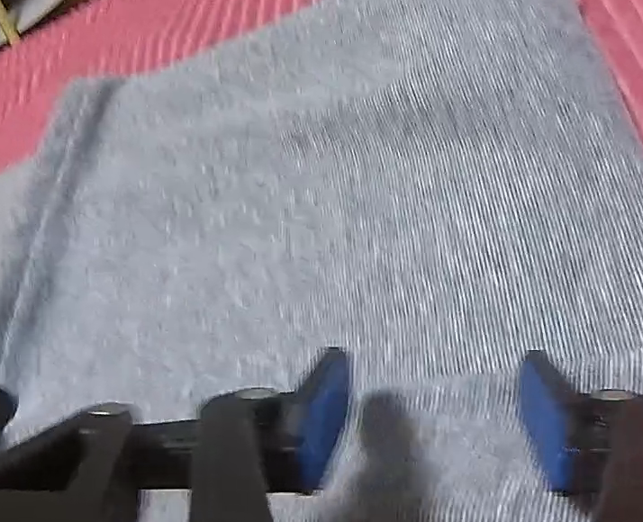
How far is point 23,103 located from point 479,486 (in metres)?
0.53

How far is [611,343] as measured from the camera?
16.1 cm

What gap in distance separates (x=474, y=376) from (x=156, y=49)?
36.7 centimetres

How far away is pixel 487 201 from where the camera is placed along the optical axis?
198 mm

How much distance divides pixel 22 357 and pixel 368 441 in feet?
0.59

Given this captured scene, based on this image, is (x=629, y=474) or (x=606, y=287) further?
(x=606, y=287)

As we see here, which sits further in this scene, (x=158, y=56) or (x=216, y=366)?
(x=158, y=56)

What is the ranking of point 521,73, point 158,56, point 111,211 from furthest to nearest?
point 158,56, point 111,211, point 521,73

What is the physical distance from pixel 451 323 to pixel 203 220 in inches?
5.13

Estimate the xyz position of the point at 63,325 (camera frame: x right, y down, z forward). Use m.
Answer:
(-0.110, 0.028, 0.270)

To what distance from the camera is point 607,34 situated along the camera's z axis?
10.19 inches

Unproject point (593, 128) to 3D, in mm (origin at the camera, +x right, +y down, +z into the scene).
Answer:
(85, -42, 196)

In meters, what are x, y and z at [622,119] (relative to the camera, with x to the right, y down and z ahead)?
(0.096, -0.045, 0.197)

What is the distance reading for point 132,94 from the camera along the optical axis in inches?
13.65

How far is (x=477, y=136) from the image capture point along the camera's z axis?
0.21 m

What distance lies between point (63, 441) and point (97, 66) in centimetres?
45.8

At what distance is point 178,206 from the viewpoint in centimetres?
27.7

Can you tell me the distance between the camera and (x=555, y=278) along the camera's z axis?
6.85 inches

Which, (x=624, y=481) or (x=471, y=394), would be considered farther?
(x=471, y=394)

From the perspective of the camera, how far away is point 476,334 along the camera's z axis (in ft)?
0.53

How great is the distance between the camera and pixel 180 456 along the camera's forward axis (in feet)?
0.30

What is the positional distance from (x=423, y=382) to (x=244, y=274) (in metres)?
0.10

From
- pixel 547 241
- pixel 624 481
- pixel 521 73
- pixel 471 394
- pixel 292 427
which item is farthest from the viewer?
pixel 521 73
